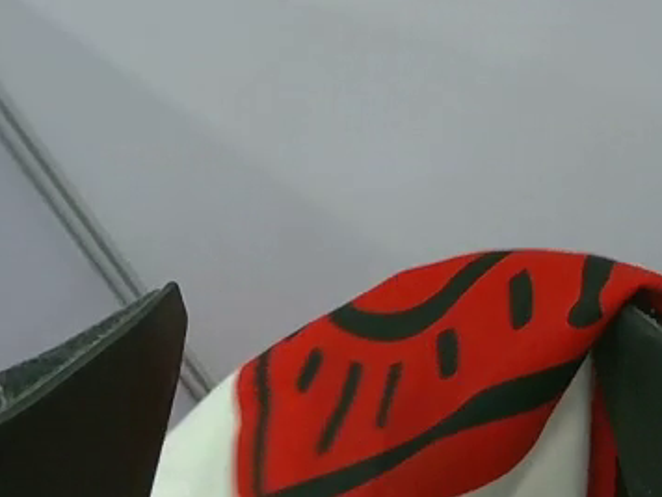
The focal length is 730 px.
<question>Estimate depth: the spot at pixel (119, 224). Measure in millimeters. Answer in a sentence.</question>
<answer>From where the picture was taken, the spot at pixel (119, 224) is about 921 millimeters away.</answer>
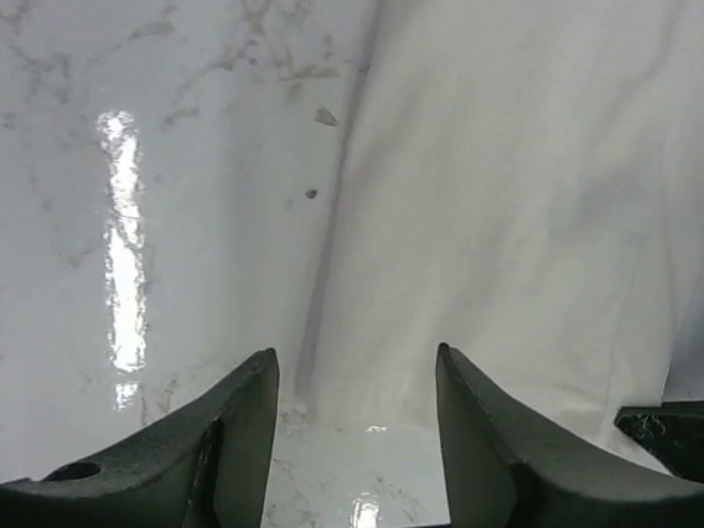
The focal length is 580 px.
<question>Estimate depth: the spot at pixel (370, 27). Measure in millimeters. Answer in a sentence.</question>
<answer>From where the picture was taken, the spot at pixel (370, 27) is about 247 millimeters away.</answer>
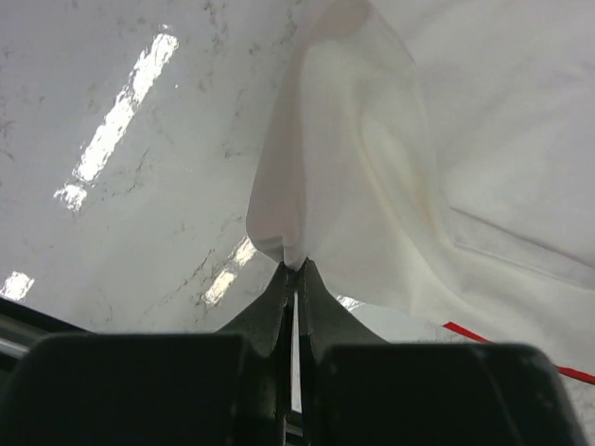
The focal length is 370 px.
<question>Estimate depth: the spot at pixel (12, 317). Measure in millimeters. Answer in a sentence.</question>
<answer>From where the picture was taken, the spot at pixel (12, 317) is about 231 millimeters away.</answer>
